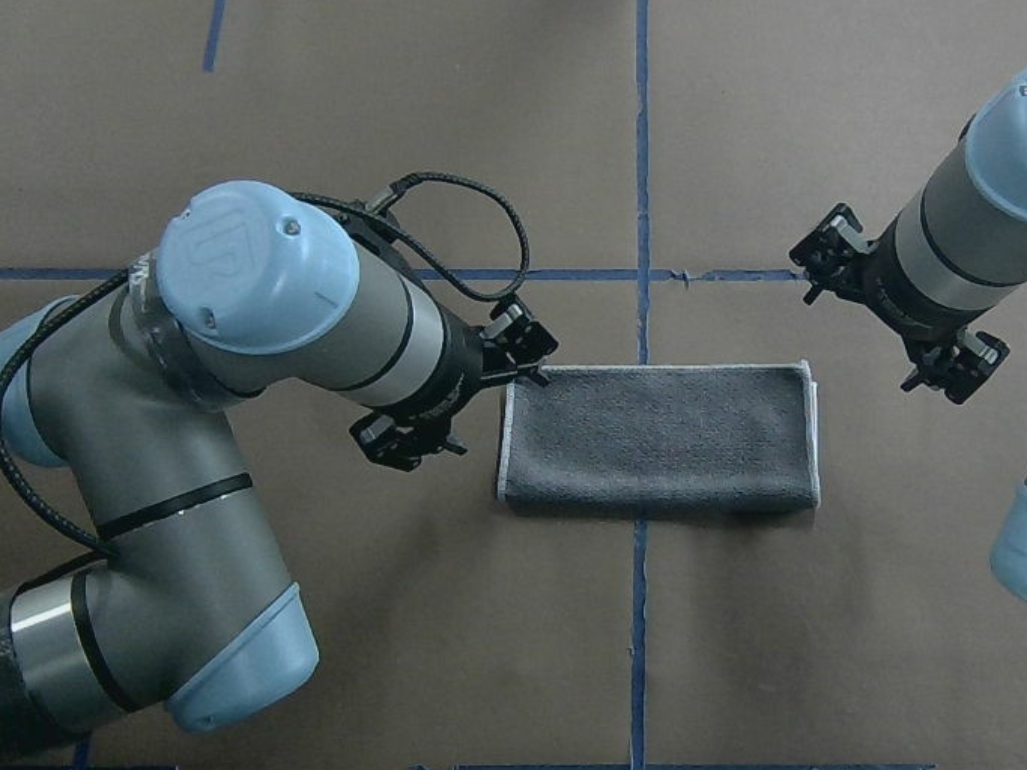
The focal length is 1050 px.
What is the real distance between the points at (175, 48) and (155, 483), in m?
0.637
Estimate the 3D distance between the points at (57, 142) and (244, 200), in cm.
60.7
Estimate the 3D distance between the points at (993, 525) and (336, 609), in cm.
50.9
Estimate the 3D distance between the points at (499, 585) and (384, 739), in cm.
13.6
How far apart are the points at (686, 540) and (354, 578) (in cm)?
25.7
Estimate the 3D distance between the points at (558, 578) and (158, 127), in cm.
55.0
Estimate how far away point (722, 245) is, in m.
0.909
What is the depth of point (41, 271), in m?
0.894
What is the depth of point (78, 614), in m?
0.492
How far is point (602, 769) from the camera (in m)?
0.757
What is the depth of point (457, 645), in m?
0.788
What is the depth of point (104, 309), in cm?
49.4
